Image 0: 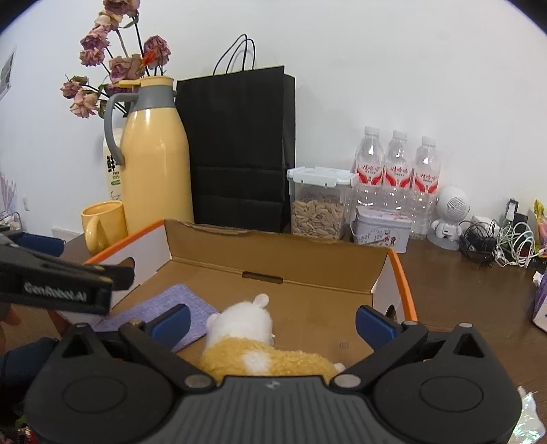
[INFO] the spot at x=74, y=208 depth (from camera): 827 millimeters
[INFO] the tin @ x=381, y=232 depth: 427 millimeters
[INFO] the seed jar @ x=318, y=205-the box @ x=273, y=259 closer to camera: the box
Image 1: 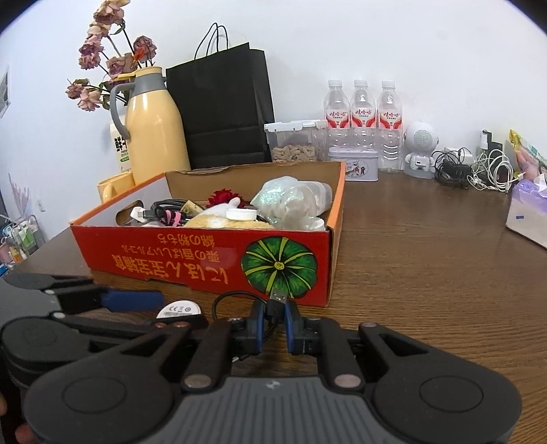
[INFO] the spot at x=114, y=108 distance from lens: 381 millimeters
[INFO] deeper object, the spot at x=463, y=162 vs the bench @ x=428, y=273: the spot at x=463, y=162
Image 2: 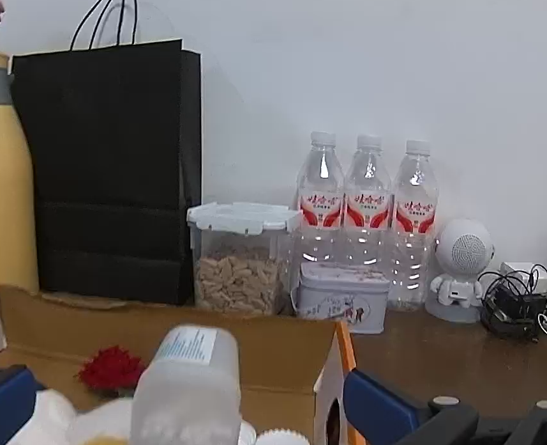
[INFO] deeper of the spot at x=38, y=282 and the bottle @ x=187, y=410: the spot at x=38, y=282
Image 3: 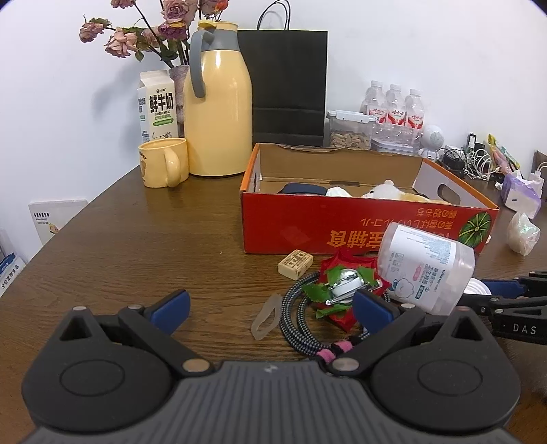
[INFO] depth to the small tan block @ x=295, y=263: 238 millimeters
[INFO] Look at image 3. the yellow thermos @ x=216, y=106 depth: 413 millimeters
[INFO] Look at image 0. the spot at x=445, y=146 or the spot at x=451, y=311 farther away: the spot at x=445, y=146
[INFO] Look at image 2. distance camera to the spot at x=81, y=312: 392 millimeters
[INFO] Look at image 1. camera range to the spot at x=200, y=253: 202 millimeters
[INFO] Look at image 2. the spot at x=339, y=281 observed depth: 531 millimeters
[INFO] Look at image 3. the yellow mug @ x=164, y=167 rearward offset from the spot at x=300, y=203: 179 millimeters
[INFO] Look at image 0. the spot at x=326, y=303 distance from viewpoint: 301 millimeters
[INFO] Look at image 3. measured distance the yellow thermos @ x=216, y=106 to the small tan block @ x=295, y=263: 329 millimeters
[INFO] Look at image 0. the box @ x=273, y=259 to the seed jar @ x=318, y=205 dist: 161 millimeters
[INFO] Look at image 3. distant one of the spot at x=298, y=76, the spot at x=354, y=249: the spot at x=298, y=76
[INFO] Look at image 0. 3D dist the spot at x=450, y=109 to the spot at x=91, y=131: 1067 millimeters
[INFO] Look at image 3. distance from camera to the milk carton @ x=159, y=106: 477 millimeters
